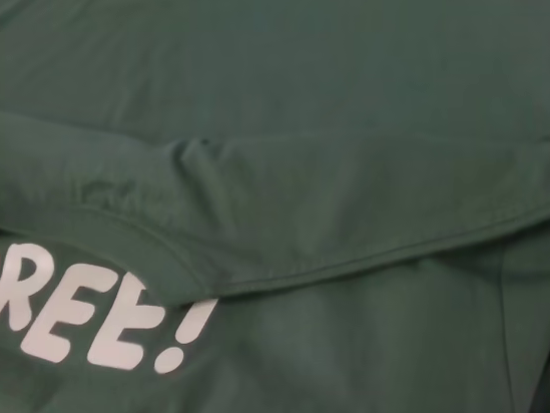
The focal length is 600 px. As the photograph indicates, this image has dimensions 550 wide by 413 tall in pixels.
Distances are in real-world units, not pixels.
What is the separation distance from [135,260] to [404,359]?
150 millimetres

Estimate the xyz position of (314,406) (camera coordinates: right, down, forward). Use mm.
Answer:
(15, 78, 239)

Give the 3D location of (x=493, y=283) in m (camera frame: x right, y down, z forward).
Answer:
(0.089, 0.031, 0.251)

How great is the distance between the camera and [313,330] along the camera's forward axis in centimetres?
26.1

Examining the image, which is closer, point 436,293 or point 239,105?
point 436,293

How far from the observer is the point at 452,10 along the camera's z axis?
1.192 feet

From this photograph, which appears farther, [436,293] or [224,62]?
[224,62]

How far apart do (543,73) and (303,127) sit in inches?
4.94

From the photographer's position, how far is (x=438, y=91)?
0.326 metres

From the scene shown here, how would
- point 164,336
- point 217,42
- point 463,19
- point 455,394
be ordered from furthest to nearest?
point 217,42 > point 463,19 > point 164,336 > point 455,394

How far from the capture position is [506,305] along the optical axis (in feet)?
0.798

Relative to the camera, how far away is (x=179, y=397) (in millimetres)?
261

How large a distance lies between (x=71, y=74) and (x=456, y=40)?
272 millimetres

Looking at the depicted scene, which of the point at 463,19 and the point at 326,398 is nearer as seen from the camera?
the point at 326,398

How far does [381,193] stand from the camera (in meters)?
0.295

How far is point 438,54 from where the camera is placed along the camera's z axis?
0.344m

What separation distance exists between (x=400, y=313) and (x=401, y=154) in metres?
0.089

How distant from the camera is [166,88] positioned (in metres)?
0.403

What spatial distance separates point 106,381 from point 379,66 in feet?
0.734

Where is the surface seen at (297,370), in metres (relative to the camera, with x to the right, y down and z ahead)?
(0.009, 0.068, 0.252)

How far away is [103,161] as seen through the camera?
0.375m

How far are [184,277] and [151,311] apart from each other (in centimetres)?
2.3

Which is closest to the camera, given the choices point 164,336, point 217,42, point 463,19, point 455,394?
point 455,394
